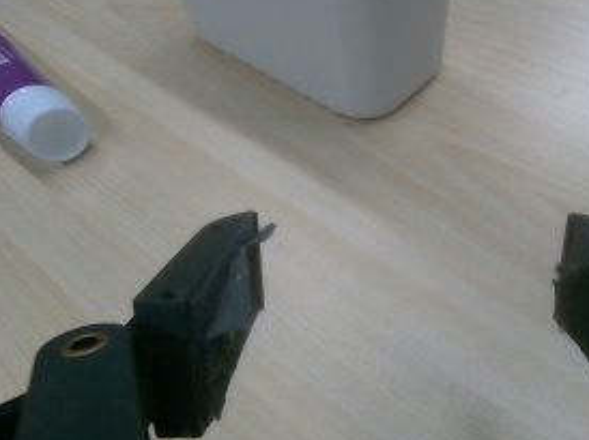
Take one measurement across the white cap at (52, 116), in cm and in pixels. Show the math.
Actual span: about 2.6 cm
Opposite edges: (24, 145), (68, 101)
Span in pixels = sqrt((68 - 24)^2 + (145 - 101)^2) = 62 px
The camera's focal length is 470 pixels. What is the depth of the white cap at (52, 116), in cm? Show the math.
Distance from the camera = focal length * actual span / span in pixels = 470 * 2.6 / 62 = 19.7 cm
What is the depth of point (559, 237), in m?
0.183
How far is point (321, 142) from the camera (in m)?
0.218
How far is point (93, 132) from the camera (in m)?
0.228
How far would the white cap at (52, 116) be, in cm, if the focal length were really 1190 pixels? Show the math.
Distance from the camera = focal length * actual span / span in pixels = 1190 * 2.6 / 62 = 49.9 cm
